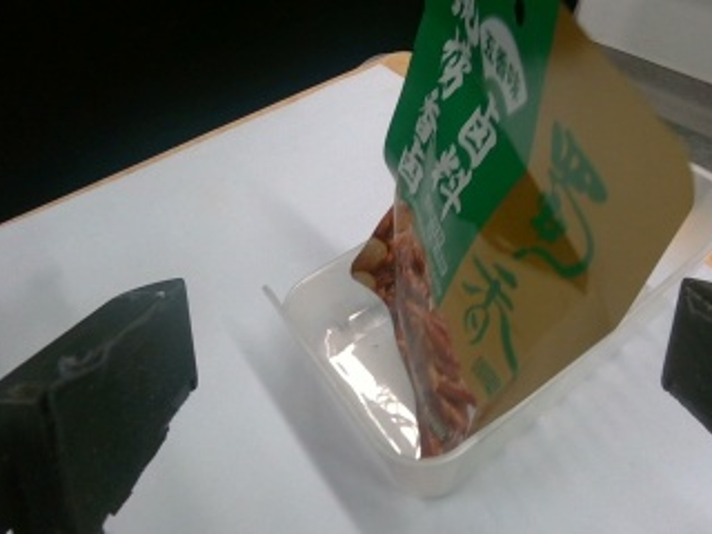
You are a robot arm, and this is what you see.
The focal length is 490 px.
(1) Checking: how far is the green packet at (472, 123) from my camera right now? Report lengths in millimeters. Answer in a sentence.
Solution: It's about 173 mm away.
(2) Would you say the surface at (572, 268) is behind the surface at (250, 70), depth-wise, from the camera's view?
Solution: No.
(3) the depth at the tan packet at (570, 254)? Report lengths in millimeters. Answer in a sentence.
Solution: It's about 128 mm away.
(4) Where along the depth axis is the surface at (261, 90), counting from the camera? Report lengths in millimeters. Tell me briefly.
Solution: Maybe 1295 mm.
